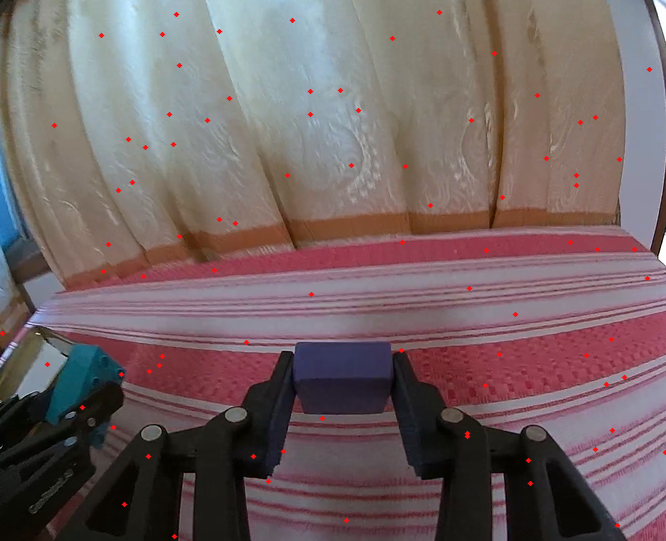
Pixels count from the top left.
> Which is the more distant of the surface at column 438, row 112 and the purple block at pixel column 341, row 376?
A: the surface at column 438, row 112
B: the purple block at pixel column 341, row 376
A: the surface at column 438, row 112
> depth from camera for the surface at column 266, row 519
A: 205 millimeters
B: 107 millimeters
B: 107 millimeters
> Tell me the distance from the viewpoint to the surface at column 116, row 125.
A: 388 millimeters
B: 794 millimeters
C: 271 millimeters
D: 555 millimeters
C: 271 millimeters
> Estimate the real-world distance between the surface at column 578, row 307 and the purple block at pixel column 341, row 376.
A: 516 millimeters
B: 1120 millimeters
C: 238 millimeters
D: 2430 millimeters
C: 238 millimeters
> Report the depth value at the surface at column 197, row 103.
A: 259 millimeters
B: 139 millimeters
A: 259 millimeters
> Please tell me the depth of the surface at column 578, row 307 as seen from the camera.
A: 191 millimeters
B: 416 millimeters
A: 191 millimeters
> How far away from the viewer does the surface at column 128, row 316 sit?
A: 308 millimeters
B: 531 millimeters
A: 308 millimeters
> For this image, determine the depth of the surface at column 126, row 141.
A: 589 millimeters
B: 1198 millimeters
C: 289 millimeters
C: 289 millimeters
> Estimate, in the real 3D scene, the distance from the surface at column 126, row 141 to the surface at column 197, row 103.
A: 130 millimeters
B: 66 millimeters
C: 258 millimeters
A: 130 millimeters
